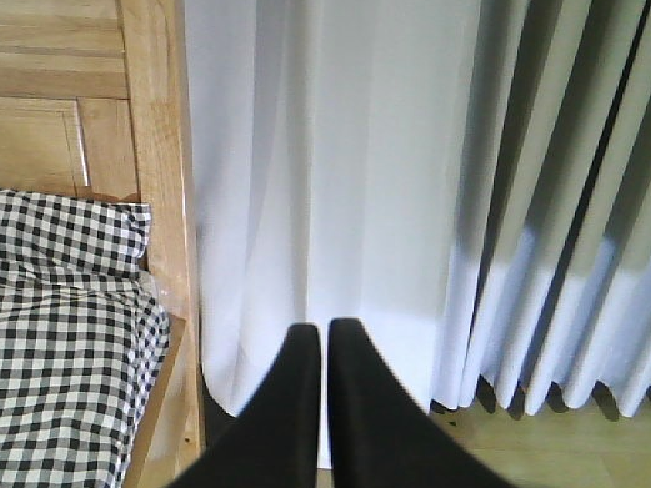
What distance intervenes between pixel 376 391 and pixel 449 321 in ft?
3.528

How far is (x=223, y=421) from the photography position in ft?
3.936

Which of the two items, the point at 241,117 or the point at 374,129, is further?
the point at 241,117

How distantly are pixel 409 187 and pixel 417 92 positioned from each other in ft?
0.463

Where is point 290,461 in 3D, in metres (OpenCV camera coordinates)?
(-0.004, 0.025, 0.074)

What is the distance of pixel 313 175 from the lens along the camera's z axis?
34.39 inches

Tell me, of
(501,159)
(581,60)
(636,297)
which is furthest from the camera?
(636,297)

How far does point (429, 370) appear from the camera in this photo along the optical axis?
1.092m

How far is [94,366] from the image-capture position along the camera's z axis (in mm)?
676

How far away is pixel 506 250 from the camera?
1.063 m

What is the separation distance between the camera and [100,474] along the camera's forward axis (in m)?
0.597

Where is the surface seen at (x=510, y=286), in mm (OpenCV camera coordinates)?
(340, 78, 1152)

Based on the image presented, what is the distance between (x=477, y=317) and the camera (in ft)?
3.741

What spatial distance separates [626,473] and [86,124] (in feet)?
3.791

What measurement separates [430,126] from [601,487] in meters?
0.804

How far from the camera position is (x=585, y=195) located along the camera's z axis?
1.027 metres

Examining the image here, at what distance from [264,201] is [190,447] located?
466 mm

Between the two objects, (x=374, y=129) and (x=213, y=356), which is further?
(x=213, y=356)

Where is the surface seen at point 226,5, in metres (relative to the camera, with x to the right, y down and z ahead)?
(-0.138, -0.333, 0.850)

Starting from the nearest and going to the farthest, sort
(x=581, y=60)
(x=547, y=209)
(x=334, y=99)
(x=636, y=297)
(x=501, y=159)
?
(x=334, y=99)
(x=581, y=60)
(x=501, y=159)
(x=547, y=209)
(x=636, y=297)

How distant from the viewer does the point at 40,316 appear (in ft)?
2.296

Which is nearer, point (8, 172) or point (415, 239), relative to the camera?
point (8, 172)

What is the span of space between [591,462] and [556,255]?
1.492 feet
